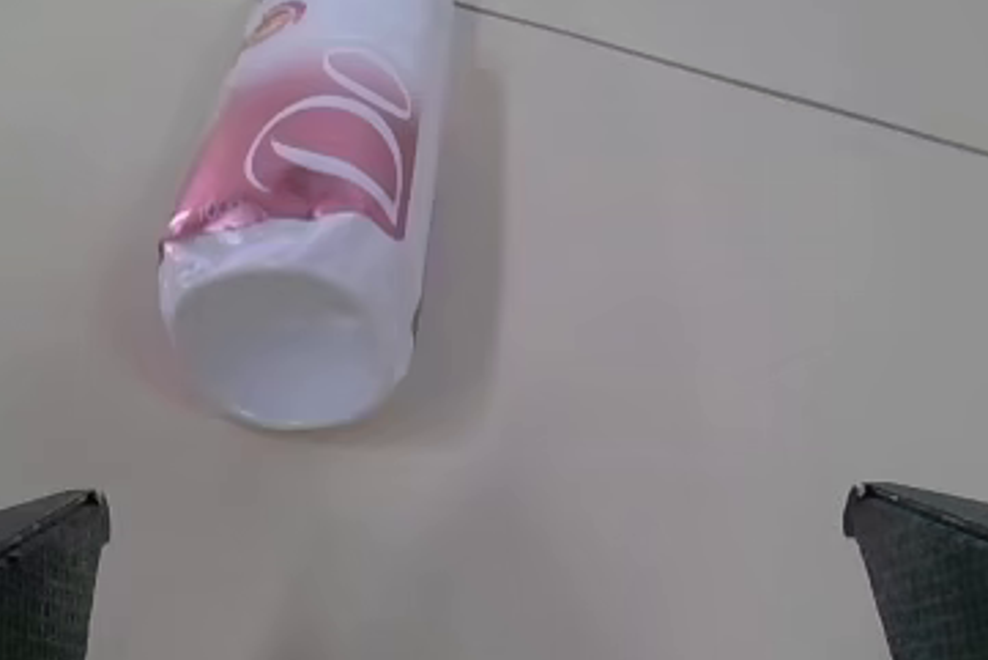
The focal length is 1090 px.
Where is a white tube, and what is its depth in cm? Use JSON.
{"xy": [299, 231], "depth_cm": 14.2}
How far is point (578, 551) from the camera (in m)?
0.151
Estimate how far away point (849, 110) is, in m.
0.251
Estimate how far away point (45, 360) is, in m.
0.169
